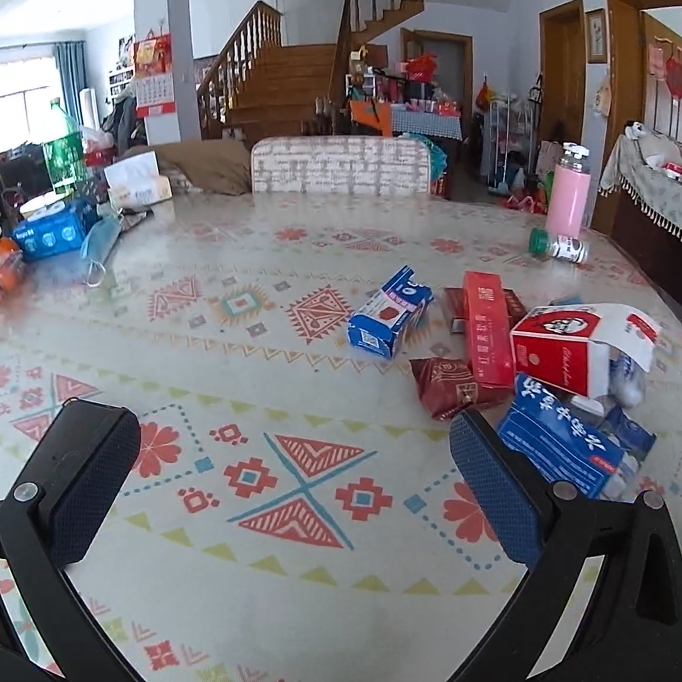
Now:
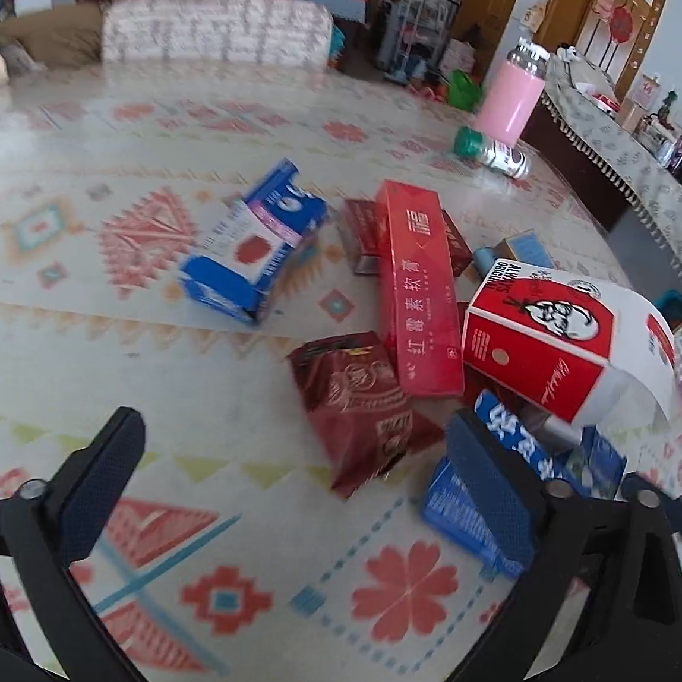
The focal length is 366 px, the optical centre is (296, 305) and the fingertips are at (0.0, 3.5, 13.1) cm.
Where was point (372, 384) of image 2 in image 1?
[454, 369]
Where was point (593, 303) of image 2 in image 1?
[588, 315]
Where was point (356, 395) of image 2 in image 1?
[445, 374]
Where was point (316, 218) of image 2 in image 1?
[426, 298]
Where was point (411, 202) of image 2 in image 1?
[481, 282]
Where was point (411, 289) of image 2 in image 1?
[480, 330]
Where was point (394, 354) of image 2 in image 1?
[471, 365]
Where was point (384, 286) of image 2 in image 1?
[467, 334]
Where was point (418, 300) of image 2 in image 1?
[485, 336]
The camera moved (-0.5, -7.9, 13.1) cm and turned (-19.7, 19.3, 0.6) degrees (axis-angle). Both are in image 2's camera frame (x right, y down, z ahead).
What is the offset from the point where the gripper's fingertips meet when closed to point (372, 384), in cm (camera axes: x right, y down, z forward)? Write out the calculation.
Same point in image 1: (454, 369)
Lens distortion: small
Without the rotation = (454, 369) rotated by (19.7, -19.3, -0.6) degrees = (321, 240)
Parallax in y = 240 - 384 = -144 px
Pixels from centre = 240 - 305 = -65 px
Depth = (focal length · move down - pixels from centre · move ahead) / parallax = (366 · (-7.9) - (-65) · 13.1) / (-144) = (-2891.4 - (-851.5)) / (-144) = -2039.9 / (-144) = 14.2 cm
Right of the camera ≈ 3.1 cm
Down from the camera ≈ 3.2 cm
From the fingertips = (right, down, depth) - fingertips = (3.1, 3.2, 14.2) - (0.0, 3.5, 13.1) = (3.1, -0.3, 1.1) cm
Between the fingers? maybe
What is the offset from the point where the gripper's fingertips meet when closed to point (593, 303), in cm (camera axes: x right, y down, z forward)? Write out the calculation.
Same point in image 1: (588, 315)
Lens distortion: too large to triangulate
Estimated depth ≈ 13.7 cm
Right of the camera ≈ 14.7 cm
Down from the camera ≈ -0.1 cm
From the fingertips = (right, down, depth) - fingertips = (14.7, -0.1, 13.7) - (0.0, 3.5, 13.1) = (14.7, -3.6, 0.6) cm
Between the fingers? no
